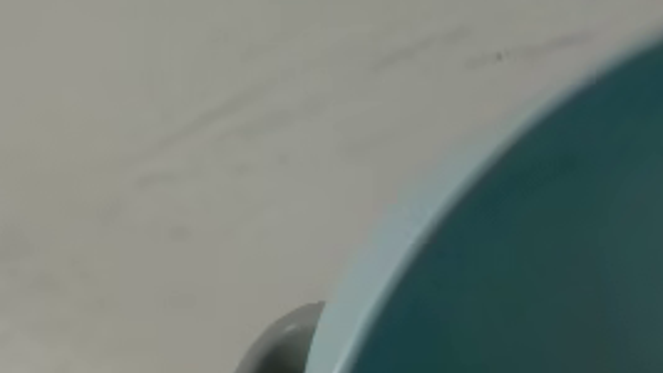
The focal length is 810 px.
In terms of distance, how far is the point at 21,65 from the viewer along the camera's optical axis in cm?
33.6

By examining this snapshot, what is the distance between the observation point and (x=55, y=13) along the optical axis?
311 mm

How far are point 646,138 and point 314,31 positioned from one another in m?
0.174

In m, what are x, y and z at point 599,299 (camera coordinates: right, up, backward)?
(0.040, -0.017, -0.125)

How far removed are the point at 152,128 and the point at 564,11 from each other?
17.1 centimetres

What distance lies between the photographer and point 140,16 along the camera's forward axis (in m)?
0.299

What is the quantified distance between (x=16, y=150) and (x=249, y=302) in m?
0.134

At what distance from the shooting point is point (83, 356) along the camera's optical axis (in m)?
0.493

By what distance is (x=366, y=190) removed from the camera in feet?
1.040

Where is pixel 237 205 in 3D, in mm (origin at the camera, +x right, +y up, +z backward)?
(-41, -8, -349)

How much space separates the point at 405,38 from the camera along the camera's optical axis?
269 mm

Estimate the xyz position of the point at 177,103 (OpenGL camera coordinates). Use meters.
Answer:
(-0.062, 0.033, -0.321)

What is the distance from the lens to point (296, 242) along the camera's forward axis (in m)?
0.352

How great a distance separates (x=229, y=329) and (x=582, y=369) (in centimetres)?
30.7

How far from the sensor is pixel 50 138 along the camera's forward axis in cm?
36.1

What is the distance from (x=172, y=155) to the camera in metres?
0.341

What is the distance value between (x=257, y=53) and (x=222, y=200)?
8.2 centimetres
